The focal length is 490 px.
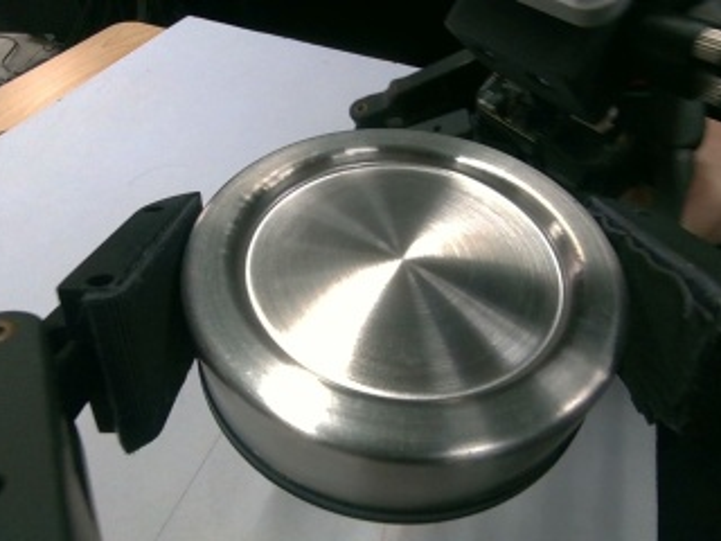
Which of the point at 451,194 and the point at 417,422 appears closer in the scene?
the point at 417,422

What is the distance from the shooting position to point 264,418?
69mm

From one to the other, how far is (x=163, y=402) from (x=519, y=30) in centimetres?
11.2

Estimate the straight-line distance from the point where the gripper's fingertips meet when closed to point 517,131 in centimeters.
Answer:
6.5

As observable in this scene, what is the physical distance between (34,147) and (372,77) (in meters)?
0.296

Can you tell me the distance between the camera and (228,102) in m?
0.435

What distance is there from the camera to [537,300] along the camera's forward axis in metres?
0.084

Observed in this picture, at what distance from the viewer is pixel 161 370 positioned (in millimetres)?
81

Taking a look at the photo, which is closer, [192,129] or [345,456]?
[345,456]

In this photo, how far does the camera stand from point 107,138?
39.3 cm

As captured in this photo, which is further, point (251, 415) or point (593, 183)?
point (593, 183)

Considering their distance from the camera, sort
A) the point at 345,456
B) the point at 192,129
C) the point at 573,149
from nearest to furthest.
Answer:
the point at 345,456, the point at 573,149, the point at 192,129

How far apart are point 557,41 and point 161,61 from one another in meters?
0.466

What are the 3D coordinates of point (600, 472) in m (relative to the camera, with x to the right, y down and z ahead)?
(0.115, 0.097, 0.233)

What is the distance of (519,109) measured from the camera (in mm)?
145

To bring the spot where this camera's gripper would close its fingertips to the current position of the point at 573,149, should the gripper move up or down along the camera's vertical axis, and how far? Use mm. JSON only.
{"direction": "up", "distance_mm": 29}

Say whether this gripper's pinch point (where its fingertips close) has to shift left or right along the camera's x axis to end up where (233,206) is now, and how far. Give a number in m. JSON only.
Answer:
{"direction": "left", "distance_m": 0.029}

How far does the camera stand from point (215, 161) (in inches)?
14.93

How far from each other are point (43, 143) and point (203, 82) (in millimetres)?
147

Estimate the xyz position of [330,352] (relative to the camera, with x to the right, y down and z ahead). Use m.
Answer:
(-0.005, 0.013, 0.076)

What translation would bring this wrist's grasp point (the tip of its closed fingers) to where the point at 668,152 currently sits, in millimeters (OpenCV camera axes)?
(76, -26, 19)

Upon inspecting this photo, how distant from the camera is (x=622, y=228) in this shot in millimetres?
91

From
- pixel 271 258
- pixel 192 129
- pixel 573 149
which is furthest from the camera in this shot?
pixel 192 129

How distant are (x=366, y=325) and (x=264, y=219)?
0.030 meters

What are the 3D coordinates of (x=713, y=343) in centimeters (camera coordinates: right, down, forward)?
(5.2, 1.1, 7.2)

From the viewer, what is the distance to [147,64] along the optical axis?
0.476m

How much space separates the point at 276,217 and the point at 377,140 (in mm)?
29
